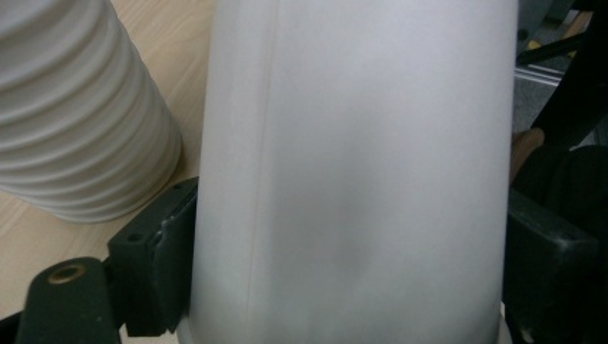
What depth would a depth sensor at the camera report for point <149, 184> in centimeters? I'd estimate 17.1 centimeters.
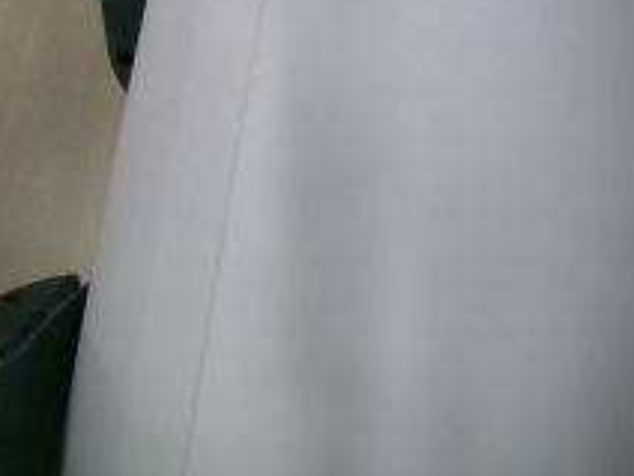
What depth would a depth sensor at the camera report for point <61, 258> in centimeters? I'd estimate 17.2 centimeters.
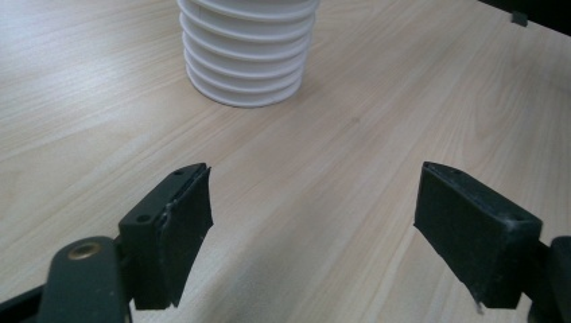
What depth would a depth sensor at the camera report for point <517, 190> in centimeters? I'd estimate 19.4 centimeters.
